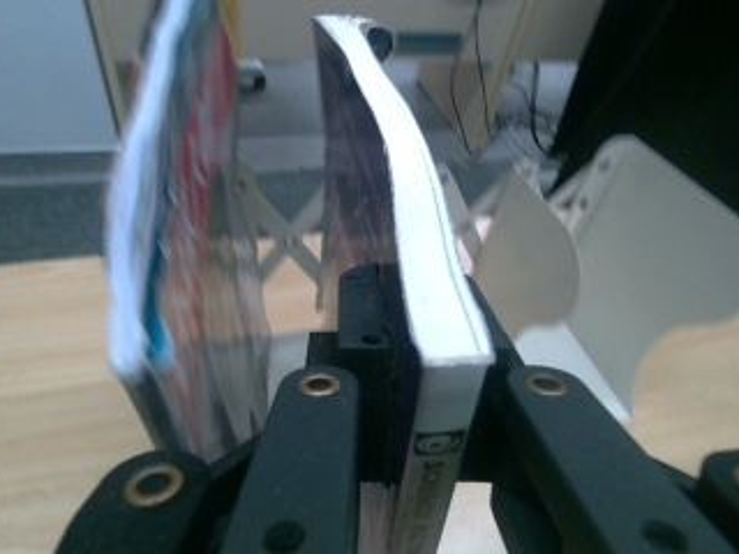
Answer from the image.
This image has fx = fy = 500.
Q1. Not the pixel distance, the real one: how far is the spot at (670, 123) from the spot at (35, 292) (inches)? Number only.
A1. 63.1

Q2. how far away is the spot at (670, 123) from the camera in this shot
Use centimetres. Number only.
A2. 144.7

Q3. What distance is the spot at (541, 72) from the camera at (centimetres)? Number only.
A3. 204.6

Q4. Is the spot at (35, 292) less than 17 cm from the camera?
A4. No

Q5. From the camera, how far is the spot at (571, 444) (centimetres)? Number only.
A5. 6.1

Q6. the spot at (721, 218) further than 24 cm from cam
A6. Yes

